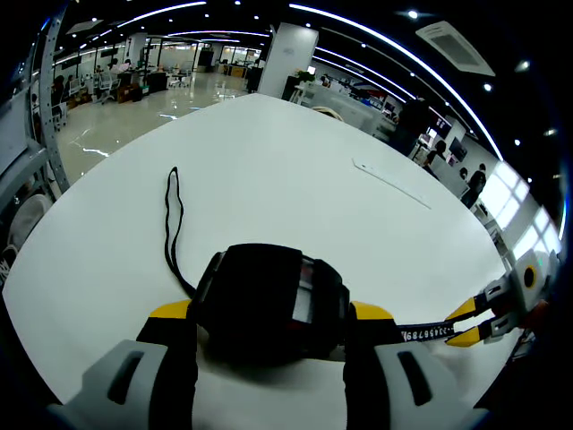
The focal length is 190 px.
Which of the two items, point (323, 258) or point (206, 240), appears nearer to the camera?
point (206, 240)

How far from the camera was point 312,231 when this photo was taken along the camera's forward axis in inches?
8.79

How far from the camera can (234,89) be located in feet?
13.783

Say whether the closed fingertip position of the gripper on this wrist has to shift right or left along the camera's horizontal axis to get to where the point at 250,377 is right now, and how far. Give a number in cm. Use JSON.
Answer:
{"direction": "left", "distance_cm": 2.4}

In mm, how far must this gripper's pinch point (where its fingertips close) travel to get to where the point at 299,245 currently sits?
94

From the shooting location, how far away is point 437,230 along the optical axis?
0.357m

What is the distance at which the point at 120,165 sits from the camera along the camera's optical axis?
8.04 inches

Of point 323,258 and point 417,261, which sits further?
point 417,261

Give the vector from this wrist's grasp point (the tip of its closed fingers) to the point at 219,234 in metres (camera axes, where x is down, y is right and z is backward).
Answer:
(-0.044, -0.063, -0.067)

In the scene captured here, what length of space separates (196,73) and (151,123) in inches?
179.62

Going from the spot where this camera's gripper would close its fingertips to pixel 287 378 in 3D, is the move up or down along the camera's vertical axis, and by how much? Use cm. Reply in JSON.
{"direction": "down", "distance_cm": 6.1}

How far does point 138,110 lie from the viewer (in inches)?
88.70

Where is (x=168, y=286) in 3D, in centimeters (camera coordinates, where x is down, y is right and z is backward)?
(5.5, -9.1, -13.0)

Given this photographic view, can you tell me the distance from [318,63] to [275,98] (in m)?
5.976

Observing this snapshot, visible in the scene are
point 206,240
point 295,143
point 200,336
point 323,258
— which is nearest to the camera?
point 200,336

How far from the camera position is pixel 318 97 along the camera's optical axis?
1.037 metres

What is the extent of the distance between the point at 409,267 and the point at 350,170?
0.252 m

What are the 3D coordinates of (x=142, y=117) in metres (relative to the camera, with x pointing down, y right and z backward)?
(-1.578, -2.118, -2.055)

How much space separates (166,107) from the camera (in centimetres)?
248.3

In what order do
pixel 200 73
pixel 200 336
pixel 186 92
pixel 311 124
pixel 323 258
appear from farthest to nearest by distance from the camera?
pixel 200 73 → pixel 186 92 → pixel 311 124 → pixel 323 258 → pixel 200 336

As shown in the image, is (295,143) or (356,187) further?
(295,143)

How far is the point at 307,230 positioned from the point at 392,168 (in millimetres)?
526

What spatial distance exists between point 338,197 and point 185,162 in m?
0.247

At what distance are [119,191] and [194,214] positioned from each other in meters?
0.116

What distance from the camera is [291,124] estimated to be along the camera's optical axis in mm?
528

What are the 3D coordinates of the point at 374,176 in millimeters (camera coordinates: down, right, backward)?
(-107, 242, -427)

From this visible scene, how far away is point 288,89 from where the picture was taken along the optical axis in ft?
13.151
